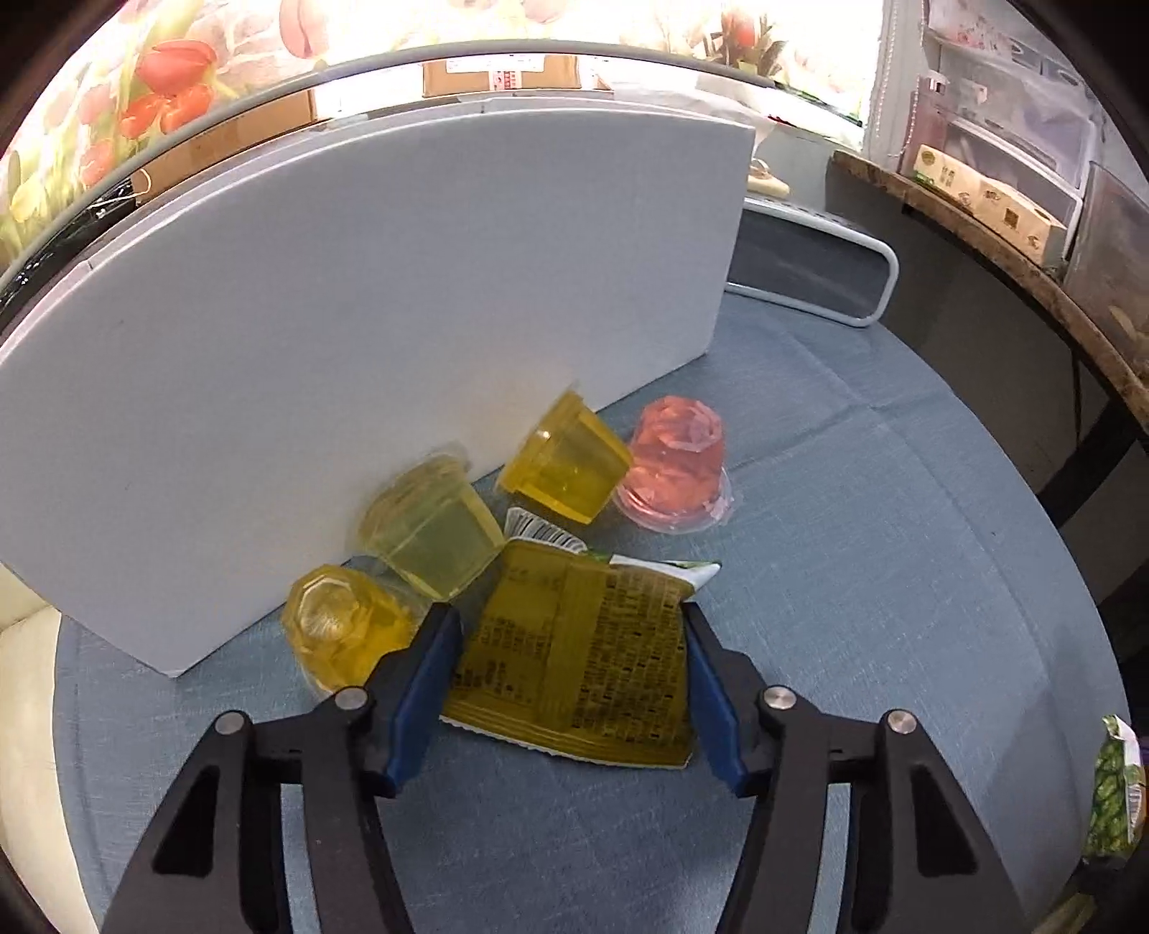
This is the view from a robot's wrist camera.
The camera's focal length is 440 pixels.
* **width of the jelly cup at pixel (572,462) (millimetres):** 32
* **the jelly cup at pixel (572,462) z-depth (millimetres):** 134
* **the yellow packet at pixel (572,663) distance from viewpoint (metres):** 0.10
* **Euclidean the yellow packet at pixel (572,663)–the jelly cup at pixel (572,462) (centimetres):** 6
